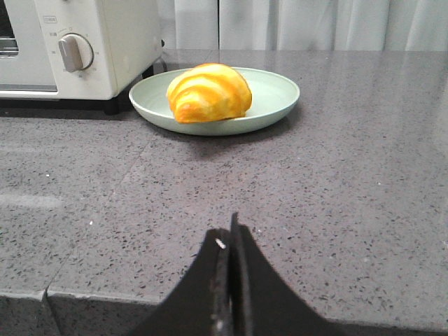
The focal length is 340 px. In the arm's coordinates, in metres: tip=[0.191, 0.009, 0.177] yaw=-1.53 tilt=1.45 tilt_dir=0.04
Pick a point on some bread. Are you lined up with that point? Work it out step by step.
Bread: pixel (211, 92)
Where the gripper would land if it went straight down: below the picture
Error right in the picture ≈ -0.013 m
Error up in the picture ≈ 0.204 m
Picture right, in the arm's axes = (cos(yaw), sin(yaw)) = (cos(-1.53), sin(-1.53)) = (0.041, -0.999)
Picture up, in the arm's axes = (-sin(yaw), cos(yaw)) = (0.999, 0.041)
Move = error right × picture right + error up × picture up = -0.013 × (0.041, -0.999) + 0.204 × (0.999, 0.041) = (0.203, 0.021) m
Goal = tip + move = (0.191, 0.009) + (0.203, 0.021) = (0.394, 0.030) m
Distance to move = √(0.203² + 0.021²) = 0.204 m
Lined up (within 0.02 m)? 0.204 ≥ 0.02, so no
